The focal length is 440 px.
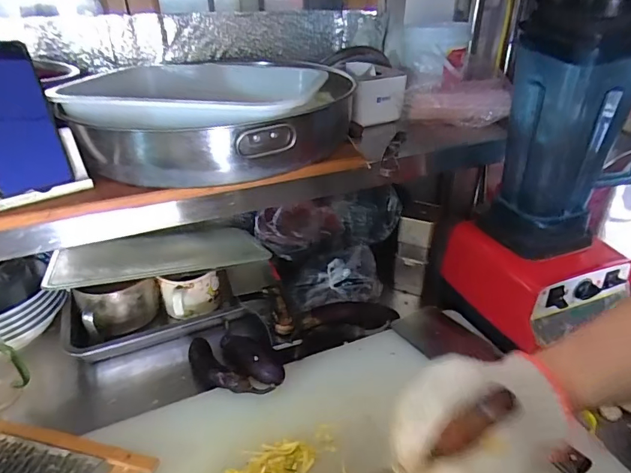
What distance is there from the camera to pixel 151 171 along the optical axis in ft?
1.65

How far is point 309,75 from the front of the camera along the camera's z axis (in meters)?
0.66

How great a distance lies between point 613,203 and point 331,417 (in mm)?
560

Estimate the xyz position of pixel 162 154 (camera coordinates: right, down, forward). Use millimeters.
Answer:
(-170, -91, 488)

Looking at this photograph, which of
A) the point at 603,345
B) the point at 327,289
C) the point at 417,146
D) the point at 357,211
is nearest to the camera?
the point at 603,345

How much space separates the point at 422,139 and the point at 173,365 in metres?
0.56

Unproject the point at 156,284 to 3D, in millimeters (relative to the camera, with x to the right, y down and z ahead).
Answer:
(-269, 81, 738)

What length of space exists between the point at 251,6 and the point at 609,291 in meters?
0.80

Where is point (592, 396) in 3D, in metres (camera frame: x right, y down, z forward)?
(0.213, 0.123, 0.340)

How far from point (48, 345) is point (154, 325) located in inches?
6.68

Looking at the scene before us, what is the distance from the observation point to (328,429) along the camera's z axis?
566 millimetres

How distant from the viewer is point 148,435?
1.826 feet

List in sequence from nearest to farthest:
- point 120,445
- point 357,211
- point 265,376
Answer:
point 120,445, point 265,376, point 357,211

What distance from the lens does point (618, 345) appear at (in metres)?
0.36

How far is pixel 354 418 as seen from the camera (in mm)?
588

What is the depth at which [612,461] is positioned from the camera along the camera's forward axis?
52.3 cm

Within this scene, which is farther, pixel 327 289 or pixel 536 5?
pixel 536 5

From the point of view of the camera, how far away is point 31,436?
1.816 feet

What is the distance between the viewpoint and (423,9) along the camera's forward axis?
902 mm

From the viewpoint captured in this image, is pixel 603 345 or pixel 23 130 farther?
pixel 23 130

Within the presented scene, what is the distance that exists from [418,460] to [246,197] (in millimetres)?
387

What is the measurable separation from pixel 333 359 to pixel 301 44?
0.63 meters
